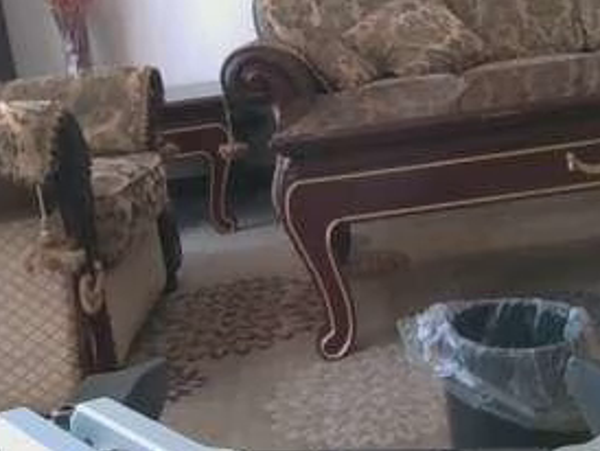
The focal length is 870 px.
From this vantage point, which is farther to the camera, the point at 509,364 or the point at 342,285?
the point at 342,285

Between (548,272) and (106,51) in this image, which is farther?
(106,51)

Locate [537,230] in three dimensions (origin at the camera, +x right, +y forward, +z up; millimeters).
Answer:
(735, 2650, -16)

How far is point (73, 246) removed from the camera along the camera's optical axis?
1550 millimetres

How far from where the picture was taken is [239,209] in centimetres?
348.3

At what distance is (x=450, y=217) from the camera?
2872 mm

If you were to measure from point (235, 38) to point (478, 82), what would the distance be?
5.886 ft

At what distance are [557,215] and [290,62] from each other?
40.54 inches

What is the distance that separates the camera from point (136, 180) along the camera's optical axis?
204.1 centimetres

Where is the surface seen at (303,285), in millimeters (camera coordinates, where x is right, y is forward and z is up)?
(11, 2440, -167)

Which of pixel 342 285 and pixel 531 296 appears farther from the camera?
pixel 531 296

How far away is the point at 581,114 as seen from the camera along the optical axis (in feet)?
5.826

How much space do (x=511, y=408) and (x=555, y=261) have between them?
1.217m

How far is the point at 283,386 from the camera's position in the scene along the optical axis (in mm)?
1848

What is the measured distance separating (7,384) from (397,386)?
76.9 cm

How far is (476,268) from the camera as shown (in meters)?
2.388

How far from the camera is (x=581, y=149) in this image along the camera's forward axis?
1.809 m

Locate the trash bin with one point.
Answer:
(511, 355)
